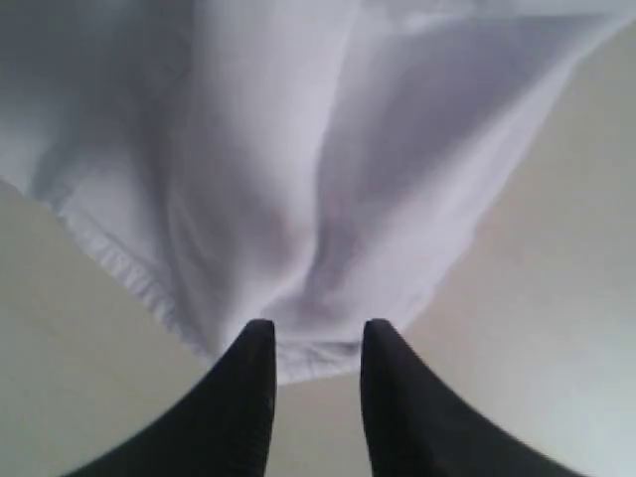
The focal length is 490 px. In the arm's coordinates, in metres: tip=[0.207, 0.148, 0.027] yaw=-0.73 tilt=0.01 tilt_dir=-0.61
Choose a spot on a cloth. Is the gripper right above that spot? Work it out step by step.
Cloth: pixel (290, 163)
Spot straight below the gripper: (312, 268)
Error right in the picture ≈ -0.007 m
Error up in the picture ≈ 0.035 m
Picture right, in the arm's axes = (cos(yaw), sin(yaw)) = (cos(-0.73), sin(-0.73)) = (0.745, -0.667)
Picture up, in the arm's axes = (-sin(yaw), cos(yaw)) = (0.667, 0.745)
Move = error right × picture right + error up × picture up = -0.007 × (0.745, -0.667) + 0.035 × (0.667, 0.745) = (0.018, 0.031) m
Target = tip + move = (0.207, 0.148) + (0.018, 0.031) = (0.225, 0.179) m
Length of the move = √(0.018² + 0.031²) = 0.036 m
Lined up (within 0.02 m)? 0.036 ≥ 0.02, so no
